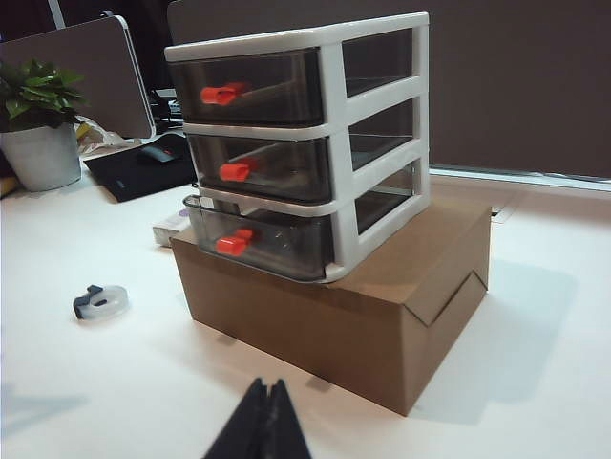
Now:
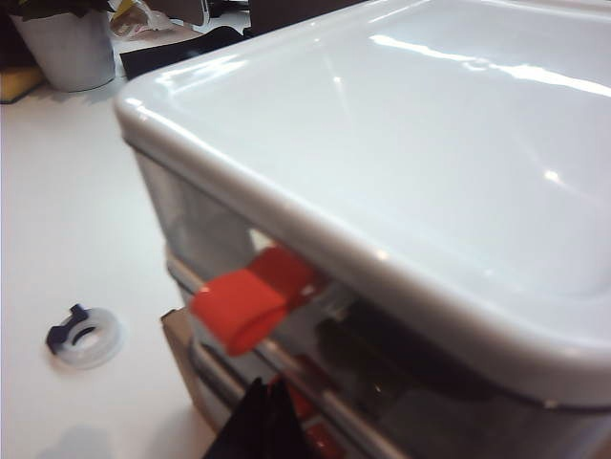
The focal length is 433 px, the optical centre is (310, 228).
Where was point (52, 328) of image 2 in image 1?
[76, 299]
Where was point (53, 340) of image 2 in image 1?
[78, 305]
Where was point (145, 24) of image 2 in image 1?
[101, 142]
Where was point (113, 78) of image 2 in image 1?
[79, 179]
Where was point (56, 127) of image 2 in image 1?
[38, 211]
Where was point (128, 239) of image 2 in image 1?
[119, 256]
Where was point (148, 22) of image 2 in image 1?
[103, 140]
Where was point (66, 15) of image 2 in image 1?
[43, 128]
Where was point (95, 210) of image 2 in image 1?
[88, 247]
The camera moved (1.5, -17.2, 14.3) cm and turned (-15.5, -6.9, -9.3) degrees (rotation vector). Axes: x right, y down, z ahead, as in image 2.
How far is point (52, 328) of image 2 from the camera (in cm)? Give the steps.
Same point in image 1: (76, 299)
Lens distortion: small
Without the rotation = (76, 299) rotated by (15.5, 6.9, 9.3) degrees = (140, 148)
Shift in y = 148 - 328 = -180 px
Pixels from centre = 148 - 228 = -80 px
Depth = (focal length * move down - pixels from centre * move ahead) / shift = (433 * (-17.2) - (-80) * 14.3) / (-180) = (-7447.6 - (-1144)) / (-180) = -6303.6 / (-180) = 35.0 cm
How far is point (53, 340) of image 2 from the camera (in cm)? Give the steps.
Same point in image 1: (78, 305)
Lens distortion: small
Without the rotation = (78, 305) rotated by (15.5, 6.9, 9.3) degrees = (142, 154)
Shift in y = 154 - 340 = -186 px
Pixels from centre = 154 - 228 = -74 px
Depth = (focal length * move down - pixels from centre * move ahead) / shift = (433 * (-17.2) - (-74) * 14.3) / (-186) = (-7447.6 - (-1058.2)) / (-186) = -6389.4 / (-186) = 34.4 cm
